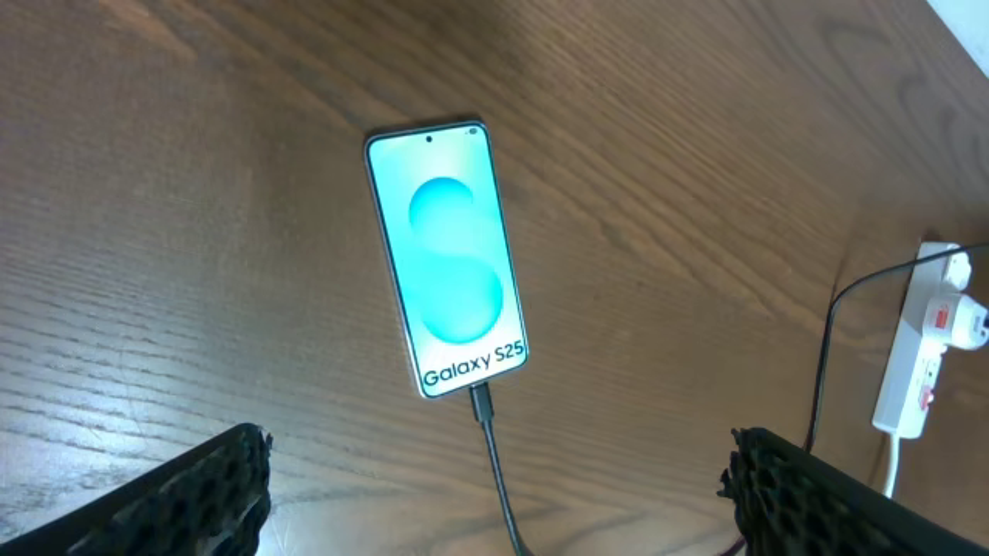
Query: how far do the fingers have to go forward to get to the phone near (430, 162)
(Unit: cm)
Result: About 19.9 centimeters
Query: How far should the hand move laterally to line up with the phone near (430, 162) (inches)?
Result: 1.4 inches left
